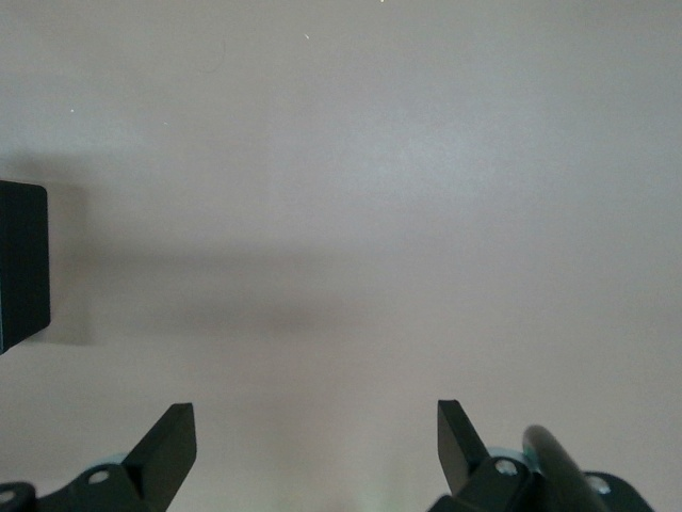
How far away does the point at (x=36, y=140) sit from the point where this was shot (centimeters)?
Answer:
roughly 61.3 centimeters
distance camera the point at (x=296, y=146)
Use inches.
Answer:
roughly 23.8 inches
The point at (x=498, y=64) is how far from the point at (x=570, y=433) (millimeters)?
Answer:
roughly 578 millimeters
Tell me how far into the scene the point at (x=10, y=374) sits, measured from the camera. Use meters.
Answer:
roughly 0.671 meters
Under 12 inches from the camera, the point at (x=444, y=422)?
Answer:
yep
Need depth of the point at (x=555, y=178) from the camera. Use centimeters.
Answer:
roughly 59.8 centimeters
